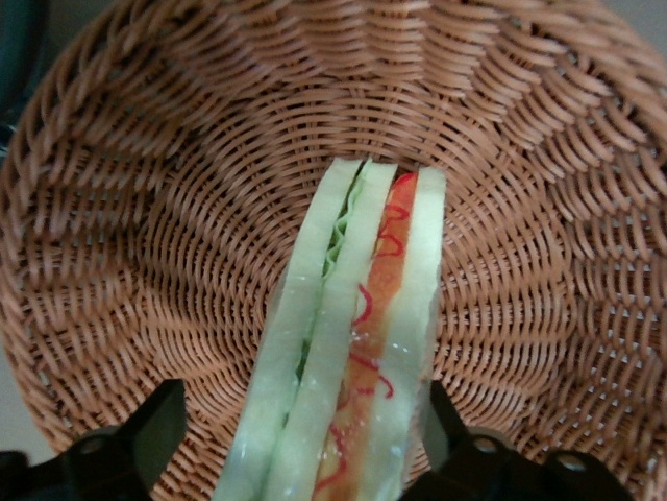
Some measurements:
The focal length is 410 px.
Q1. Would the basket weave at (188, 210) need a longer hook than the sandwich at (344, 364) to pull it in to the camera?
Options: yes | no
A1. yes

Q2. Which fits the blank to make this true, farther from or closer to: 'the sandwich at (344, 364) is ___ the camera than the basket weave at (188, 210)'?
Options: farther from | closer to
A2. closer to

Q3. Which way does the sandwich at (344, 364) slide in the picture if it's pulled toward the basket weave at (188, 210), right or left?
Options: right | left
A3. left

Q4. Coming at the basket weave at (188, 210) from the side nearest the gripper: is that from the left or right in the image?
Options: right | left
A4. right

